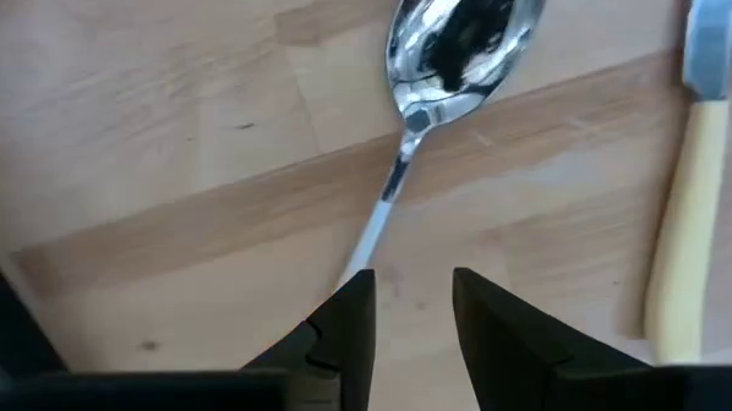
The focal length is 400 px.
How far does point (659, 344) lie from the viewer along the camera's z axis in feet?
0.533

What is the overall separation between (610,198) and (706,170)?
0.112 ft

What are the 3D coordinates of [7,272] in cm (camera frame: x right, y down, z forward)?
(-14.2, 2.6, 15.8)

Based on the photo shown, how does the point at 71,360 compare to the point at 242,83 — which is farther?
the point at 71,360

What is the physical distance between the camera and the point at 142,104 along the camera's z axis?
0.139 meters

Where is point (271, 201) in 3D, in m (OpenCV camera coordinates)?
(-0.036, -0.002, 0.150)

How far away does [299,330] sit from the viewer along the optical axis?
0.071 m

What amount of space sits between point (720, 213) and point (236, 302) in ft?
0.663

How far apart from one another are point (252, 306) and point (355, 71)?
100 mm

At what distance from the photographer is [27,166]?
146 millimetres

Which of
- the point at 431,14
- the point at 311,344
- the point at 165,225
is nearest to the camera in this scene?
the point at 311,344

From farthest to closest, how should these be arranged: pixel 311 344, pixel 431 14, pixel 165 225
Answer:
pixel 165 225
pixel 431 14
pixel 311 344

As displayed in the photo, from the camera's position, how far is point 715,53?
132 mm

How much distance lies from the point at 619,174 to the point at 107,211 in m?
0.196

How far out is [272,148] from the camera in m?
0.143

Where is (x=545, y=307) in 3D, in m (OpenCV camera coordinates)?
(0.078, 0.044, 0.169)

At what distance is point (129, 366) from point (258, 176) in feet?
0.353

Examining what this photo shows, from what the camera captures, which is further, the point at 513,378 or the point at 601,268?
the point at 601,268

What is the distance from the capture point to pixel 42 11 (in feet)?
0.428

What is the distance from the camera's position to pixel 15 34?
132 millimetres

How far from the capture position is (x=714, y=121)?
0.142m

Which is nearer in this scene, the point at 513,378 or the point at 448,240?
the point at 513,378

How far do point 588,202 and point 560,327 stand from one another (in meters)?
0.100
